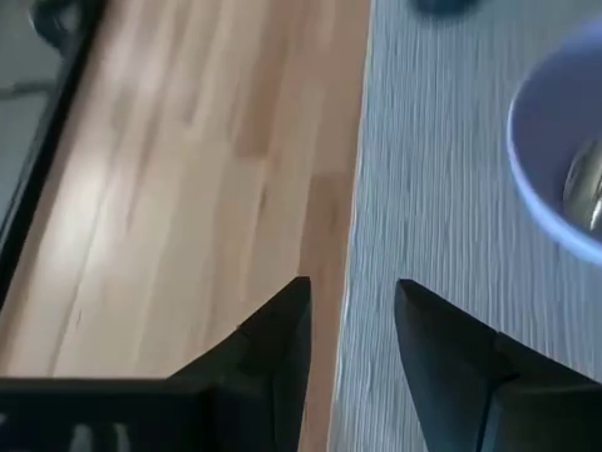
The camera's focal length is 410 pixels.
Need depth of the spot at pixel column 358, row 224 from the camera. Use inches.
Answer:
12.7 inches
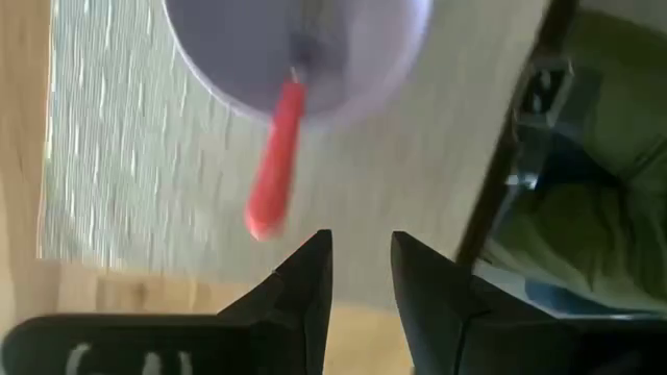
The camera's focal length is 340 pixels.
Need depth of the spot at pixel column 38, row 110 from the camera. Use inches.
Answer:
10.4 inches
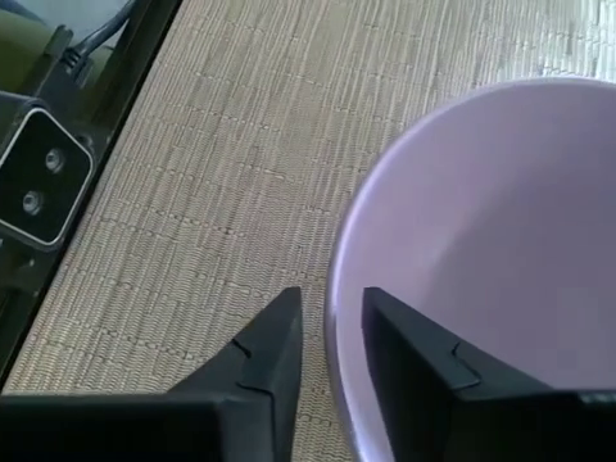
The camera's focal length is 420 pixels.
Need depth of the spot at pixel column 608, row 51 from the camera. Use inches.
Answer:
9.1 inches
